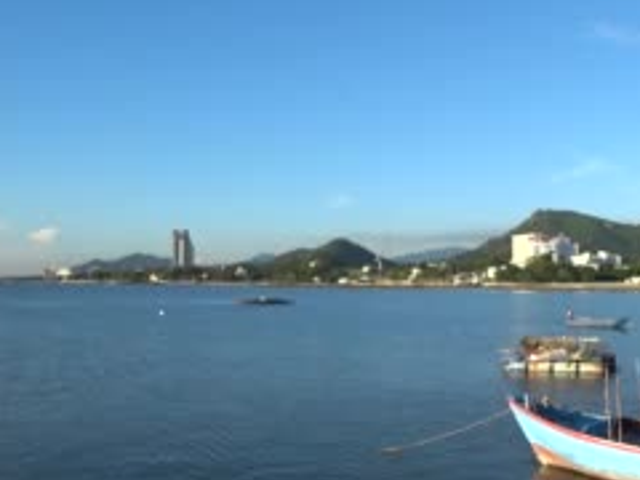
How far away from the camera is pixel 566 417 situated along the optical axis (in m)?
31.2

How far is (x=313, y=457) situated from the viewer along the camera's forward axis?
1274 inches

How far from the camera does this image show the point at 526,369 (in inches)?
2297

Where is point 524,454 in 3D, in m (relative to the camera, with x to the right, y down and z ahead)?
(7.44, 7.89, 32.27)

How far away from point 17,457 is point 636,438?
21.6 metres

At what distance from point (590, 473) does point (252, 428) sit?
613 inches

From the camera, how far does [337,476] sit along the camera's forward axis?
2939 centimetres

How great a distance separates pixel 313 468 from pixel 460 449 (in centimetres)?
619

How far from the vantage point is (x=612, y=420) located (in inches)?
1209

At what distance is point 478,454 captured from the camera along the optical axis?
32.7 m

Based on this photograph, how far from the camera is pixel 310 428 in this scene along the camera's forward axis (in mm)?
38335

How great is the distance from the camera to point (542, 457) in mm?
29882

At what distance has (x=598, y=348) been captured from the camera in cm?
6250

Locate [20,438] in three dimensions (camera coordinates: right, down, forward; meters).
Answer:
(-11.32, 7.79, 37.71)

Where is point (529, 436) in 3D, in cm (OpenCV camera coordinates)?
(708, 668, 2991)
